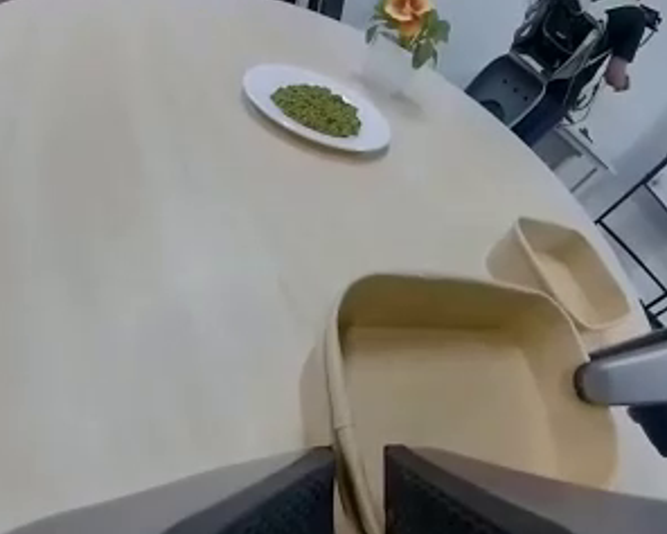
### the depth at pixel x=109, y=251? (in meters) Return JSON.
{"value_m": 0.160}

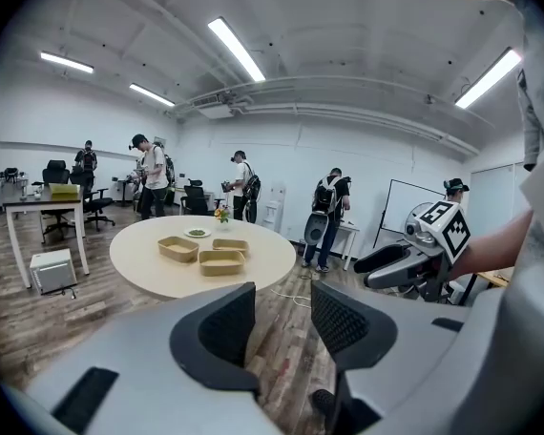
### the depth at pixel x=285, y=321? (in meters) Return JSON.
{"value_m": 1.130}

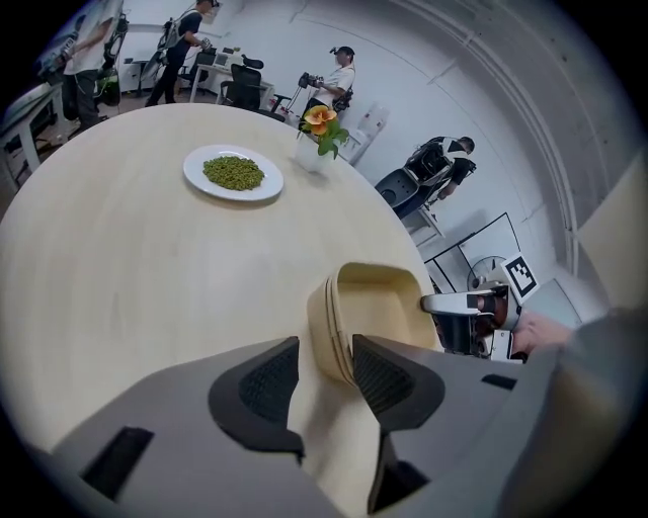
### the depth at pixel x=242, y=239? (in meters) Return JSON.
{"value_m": 0.162}

